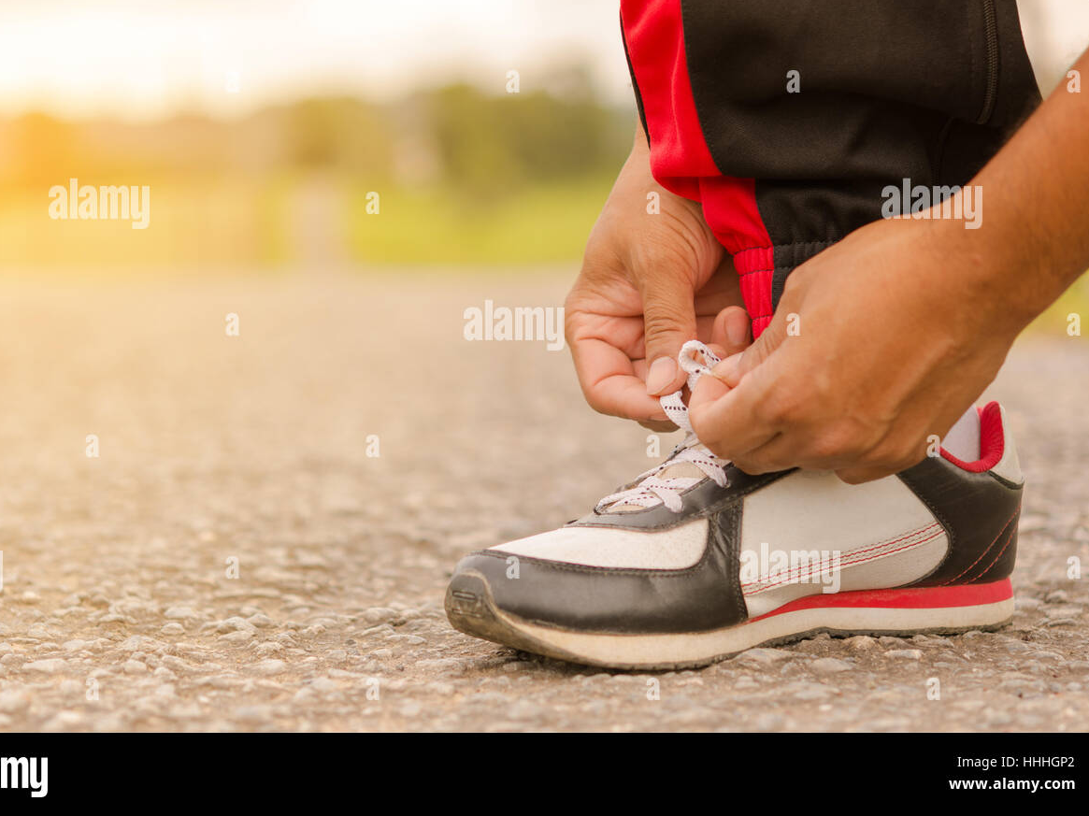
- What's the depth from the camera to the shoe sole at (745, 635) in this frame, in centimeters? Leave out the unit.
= 81.6
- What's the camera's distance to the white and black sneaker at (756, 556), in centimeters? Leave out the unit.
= 81.5
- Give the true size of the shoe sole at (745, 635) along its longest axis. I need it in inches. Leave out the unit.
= 10.9
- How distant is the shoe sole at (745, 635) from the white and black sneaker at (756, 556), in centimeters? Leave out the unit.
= 3.9
